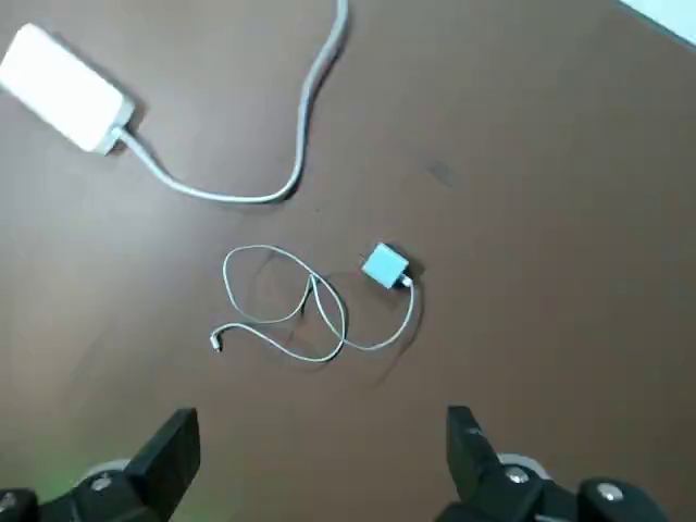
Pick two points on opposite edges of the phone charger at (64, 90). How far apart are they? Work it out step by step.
Real size ~ 9.6 cm
Edge pixels: (42, 118), (85, 64)
Size in the image = sqrt((85 - 42)**2 + (118 - 64)**2) = 69 px
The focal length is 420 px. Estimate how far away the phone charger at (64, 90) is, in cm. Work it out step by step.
Depth = focal length * real size / size in the image = 420 * 9.6 / 69 = 58.4 cm
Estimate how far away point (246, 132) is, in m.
0.555
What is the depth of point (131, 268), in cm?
59.9
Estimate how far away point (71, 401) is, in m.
0.633
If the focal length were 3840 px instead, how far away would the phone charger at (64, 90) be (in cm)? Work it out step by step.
Depth = focal length * real size / size in the image = 3840 * 9.6 / 69 = 534.3 cm
